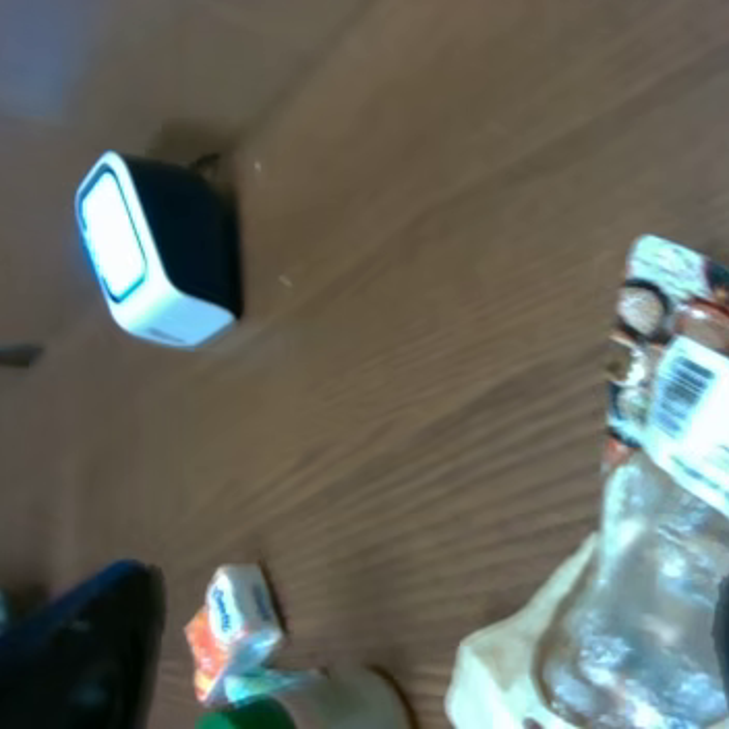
1. From fingertips to the green-lidded jar near [346, 698], what's the distance, in cm? Leave out the unit.
25.2
